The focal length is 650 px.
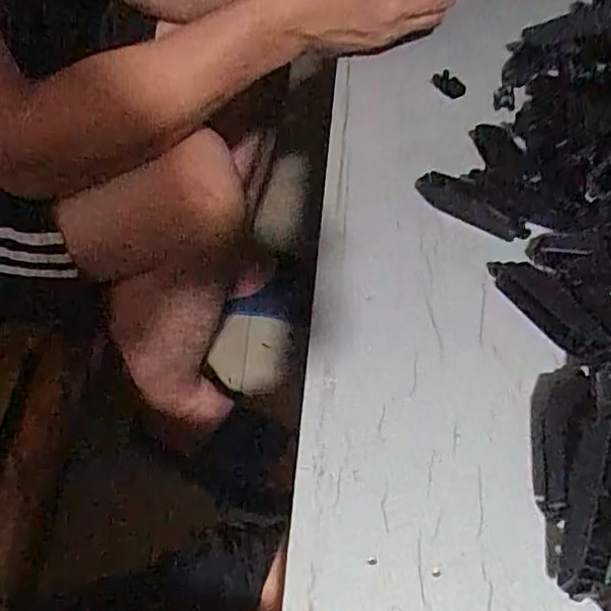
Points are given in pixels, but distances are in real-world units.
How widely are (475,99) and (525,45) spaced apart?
0.078 metres

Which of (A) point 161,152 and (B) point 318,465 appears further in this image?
(A) point 161,152

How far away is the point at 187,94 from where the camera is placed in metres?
0.562

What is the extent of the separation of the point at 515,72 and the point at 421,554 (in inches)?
14.71

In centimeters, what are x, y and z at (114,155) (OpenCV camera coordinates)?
(-14.9, -11.7, 50.8)

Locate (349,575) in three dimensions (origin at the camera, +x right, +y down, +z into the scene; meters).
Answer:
(0.018, 0.113, 0.273)

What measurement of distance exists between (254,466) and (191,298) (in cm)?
39.9

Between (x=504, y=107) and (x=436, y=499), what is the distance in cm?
30.9

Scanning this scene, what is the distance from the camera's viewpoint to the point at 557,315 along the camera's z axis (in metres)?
0.341

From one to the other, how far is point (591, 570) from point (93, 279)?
49.4cm

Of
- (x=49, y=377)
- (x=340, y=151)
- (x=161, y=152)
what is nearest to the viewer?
(x=340, y=151)

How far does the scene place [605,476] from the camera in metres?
0.270

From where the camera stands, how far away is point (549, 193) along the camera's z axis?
389 millimetres

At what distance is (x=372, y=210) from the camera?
1.402 ft

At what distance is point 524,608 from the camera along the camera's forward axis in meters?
0.258

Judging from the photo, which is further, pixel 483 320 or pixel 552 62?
pixel 552 62

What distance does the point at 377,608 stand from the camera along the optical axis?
263mm

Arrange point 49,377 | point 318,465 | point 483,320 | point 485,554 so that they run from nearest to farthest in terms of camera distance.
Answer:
point 485,554, point 318,465, point 483,320, point 49,377

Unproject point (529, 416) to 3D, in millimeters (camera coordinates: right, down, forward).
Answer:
(108, 53, 313)

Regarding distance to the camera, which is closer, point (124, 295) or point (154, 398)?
point (124, 295)

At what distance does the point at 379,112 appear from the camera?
0.495 metres

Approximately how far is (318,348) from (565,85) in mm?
268

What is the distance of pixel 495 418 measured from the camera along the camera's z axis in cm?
31.5
